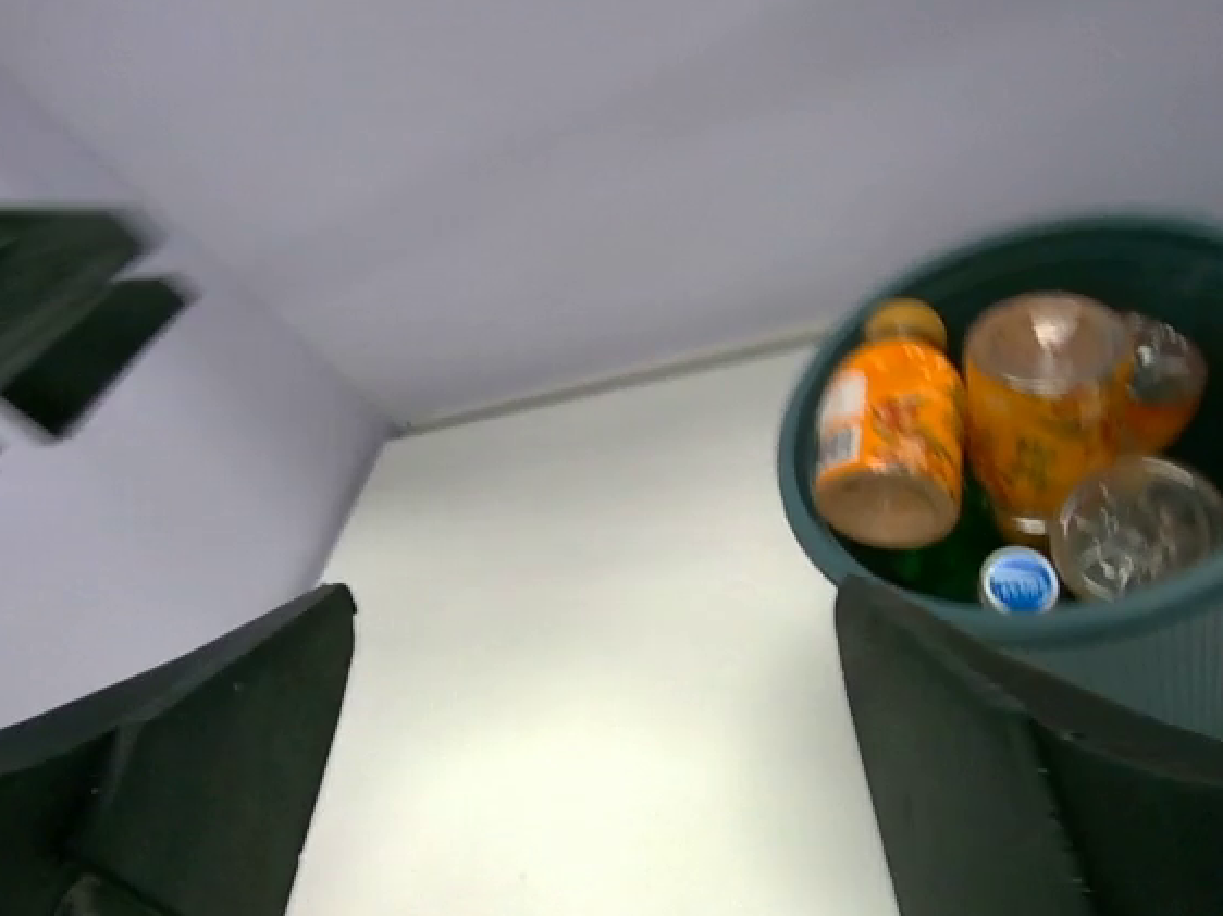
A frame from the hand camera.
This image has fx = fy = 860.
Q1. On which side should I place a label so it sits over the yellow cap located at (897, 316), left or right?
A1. right

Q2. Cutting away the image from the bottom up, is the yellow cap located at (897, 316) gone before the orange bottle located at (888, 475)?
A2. no

